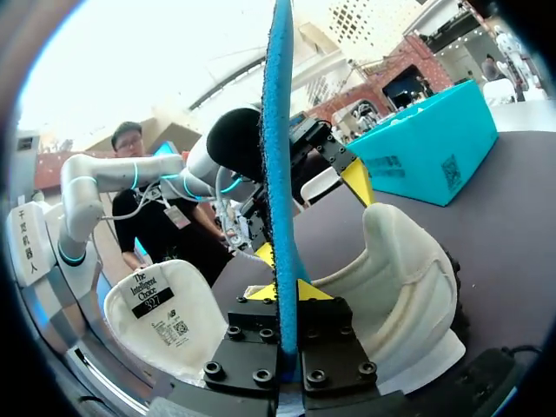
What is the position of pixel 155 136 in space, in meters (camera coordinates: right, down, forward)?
(-4.187, -2.379, 4.158)

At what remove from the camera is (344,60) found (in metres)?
4.748

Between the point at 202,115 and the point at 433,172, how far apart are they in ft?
26.612

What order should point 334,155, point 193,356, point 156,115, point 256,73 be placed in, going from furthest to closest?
point 256,73
point 156,115
point 334,155
point 193,356

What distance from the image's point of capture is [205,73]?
4501mm

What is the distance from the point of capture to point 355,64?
14.556 feet

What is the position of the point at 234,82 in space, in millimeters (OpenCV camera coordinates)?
(-2249, -5281, 5712)

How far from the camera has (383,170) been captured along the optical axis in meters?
0.341

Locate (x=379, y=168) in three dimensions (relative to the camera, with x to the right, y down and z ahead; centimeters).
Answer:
(18.9, -9.7, 35.2)

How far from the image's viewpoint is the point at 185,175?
511 mm

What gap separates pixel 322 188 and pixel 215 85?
6.636m

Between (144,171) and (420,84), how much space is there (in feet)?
23.606

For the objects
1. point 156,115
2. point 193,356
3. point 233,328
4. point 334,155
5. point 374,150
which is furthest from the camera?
point 156,115

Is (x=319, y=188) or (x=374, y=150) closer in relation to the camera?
(x=374, y=150)

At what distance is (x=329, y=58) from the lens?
193.48 inches

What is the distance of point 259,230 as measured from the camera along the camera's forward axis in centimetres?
18.1

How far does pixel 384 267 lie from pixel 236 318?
0.085 meters

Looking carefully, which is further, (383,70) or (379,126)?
(383,70)

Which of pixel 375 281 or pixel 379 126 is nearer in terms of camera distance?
pixel 375 281

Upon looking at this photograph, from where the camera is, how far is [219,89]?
221.20 inches

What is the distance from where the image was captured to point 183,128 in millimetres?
4859

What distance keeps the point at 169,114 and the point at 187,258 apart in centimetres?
620.4

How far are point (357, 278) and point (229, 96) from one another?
26.025ft
